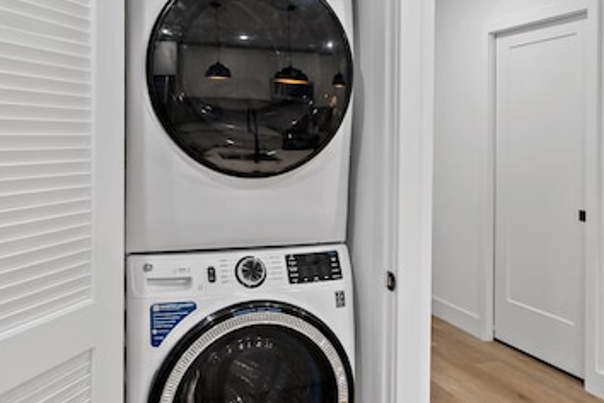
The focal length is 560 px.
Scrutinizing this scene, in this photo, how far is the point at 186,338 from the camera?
1543 mm

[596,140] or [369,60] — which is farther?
[596,140]

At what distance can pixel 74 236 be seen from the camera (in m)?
1.21

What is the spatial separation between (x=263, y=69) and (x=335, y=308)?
2.44 feet

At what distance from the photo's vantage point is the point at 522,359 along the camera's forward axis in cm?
365

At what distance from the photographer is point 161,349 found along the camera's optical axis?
5.02 feet

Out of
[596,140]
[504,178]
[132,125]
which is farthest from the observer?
[504,178]

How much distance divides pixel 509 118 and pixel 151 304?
2914mm

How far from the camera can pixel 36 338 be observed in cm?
112

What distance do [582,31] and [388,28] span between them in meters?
2.02

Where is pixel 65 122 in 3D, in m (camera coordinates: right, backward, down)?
(-0.51, -1.16, -0.17)

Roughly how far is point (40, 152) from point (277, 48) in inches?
29.5

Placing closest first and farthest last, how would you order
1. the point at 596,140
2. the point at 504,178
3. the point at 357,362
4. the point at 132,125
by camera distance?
1. the point at 132,125
2. the point at 357,362
3. the point at 596,140
4. the point at 504,178

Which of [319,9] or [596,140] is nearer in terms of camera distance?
[319,9]

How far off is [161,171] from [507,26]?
9.28ft

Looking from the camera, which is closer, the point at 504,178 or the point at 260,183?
the point at 260,183

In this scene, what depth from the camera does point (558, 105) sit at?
3.36 metres

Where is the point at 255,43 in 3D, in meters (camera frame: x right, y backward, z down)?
(-0.14, -1.56, -0.45)

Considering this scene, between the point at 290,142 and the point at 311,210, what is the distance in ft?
0.75

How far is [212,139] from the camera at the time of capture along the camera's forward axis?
5.06 ft

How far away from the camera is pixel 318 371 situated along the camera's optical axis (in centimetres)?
173

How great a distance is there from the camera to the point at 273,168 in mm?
1624

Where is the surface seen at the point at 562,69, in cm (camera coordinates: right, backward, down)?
(148, -331, -77)
